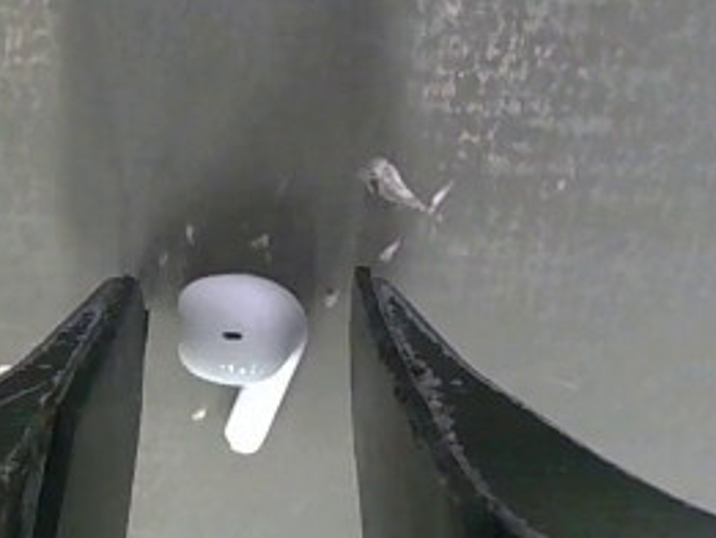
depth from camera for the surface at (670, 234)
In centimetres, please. About 15.6 cm
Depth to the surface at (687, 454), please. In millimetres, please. About 181 mm
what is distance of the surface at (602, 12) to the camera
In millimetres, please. About 136 mm
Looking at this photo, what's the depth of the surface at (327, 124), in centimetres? About 14.2 cm
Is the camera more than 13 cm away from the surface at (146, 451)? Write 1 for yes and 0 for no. 1
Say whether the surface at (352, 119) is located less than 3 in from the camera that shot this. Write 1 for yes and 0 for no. 0
